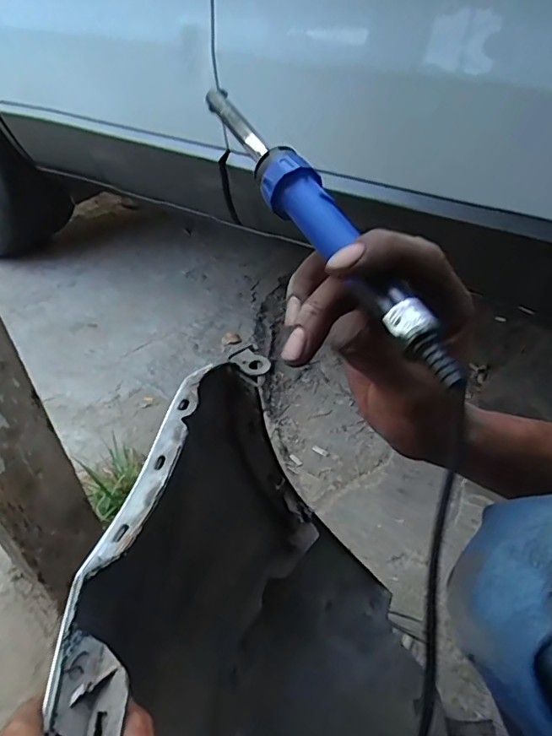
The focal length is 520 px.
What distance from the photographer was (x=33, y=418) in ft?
1.818

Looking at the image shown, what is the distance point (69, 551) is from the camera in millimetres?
674

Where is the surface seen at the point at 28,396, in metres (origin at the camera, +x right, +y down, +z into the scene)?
(-0.259, 0.030, 0.541)

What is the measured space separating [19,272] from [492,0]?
4.406 ft

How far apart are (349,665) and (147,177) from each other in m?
0.870

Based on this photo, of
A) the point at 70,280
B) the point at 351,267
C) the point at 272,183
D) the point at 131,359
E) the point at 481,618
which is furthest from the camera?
the point at 70,280

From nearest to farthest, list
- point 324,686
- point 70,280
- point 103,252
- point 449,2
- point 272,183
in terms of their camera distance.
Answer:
point 272,183 < point 449,2 < point 324,686 < point 70,280 < point 103,252

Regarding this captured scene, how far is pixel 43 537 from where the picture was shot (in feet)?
2.073

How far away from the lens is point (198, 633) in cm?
50.1

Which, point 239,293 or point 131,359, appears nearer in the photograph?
point 131,359

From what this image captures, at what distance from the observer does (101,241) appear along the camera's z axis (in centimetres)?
160.1

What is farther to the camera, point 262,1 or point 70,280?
point 70,280

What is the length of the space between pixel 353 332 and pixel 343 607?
21.67 inches

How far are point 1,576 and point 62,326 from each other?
0.621m

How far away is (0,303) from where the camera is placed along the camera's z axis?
128.9 centimetres

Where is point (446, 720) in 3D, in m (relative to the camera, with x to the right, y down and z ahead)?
(0.197, 0.406, 0.597)

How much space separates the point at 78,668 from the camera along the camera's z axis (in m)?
0.257

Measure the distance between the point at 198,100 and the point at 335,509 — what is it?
66.3cm

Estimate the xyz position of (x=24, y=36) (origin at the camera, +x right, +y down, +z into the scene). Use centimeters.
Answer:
(-45.5, -60.0, 93.9)

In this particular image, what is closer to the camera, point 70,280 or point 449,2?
point 449,2

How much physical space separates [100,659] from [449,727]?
1.664 ft

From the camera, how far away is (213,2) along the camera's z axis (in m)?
0.665

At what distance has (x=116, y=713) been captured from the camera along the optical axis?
0.244 meters
